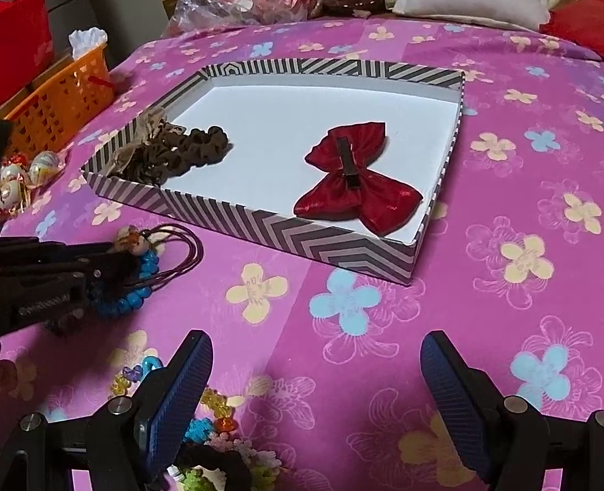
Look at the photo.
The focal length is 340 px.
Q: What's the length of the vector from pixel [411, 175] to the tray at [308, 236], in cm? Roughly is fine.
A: 11 cm
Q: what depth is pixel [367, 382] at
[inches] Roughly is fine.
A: 6 in
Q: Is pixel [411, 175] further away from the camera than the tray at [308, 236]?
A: yep
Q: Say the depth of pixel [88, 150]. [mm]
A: 396 mm
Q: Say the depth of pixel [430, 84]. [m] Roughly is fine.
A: 0.29 m
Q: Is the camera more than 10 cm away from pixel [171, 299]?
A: yep
